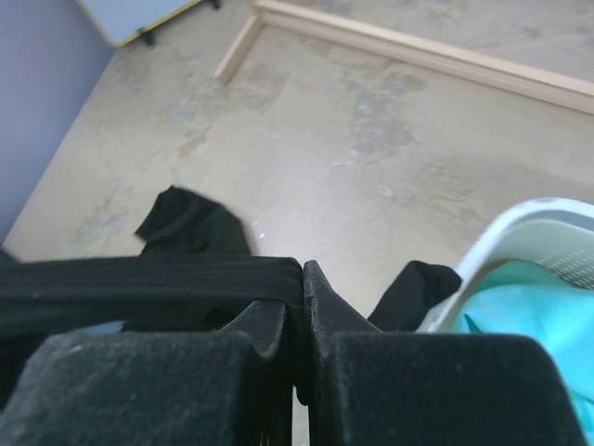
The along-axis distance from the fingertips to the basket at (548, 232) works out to 8 cm.
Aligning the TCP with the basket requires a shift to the right.
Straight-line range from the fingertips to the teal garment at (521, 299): 26 cm.
